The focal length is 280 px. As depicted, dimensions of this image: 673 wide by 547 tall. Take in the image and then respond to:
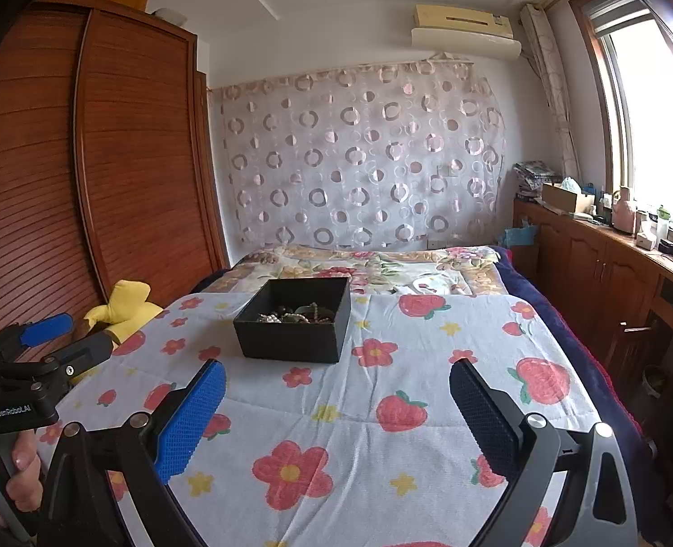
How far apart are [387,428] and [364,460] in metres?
0.040

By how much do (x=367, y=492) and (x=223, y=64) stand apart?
278.0 cm

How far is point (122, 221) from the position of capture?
78.2cm

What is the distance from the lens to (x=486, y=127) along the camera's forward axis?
1.677 meters

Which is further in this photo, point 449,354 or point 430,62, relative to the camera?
point 430,62

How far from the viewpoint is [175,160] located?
105.5 cm

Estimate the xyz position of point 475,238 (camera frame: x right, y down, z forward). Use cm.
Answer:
(110.7, -29.1, 201.2)

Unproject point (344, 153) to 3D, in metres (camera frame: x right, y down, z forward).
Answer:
(0.062, -0.916, 1.971)

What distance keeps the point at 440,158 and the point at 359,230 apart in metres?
0.858

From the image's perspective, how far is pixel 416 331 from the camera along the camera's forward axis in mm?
354

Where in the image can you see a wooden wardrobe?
(92, 162)

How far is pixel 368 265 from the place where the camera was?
4.409 ft

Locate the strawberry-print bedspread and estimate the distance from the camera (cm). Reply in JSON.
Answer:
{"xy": [384, 432], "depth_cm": 21.5}

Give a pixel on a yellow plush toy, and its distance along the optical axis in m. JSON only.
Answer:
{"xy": [123, 310], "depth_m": 0.605}

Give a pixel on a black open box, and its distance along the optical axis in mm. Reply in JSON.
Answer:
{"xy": [294, 337], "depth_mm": 307}

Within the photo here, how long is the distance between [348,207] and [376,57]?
1.272 meters

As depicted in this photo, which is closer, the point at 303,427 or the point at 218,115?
the point at 303,427

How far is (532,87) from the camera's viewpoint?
1.445 m

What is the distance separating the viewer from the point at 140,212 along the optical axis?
874mm

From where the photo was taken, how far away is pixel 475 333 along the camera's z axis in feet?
1.086

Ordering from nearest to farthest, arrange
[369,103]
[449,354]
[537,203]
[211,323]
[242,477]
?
[242,477] → [449,354] → [211,323] → [537,203] → [369,103]

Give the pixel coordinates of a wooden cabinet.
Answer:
(600, 270)
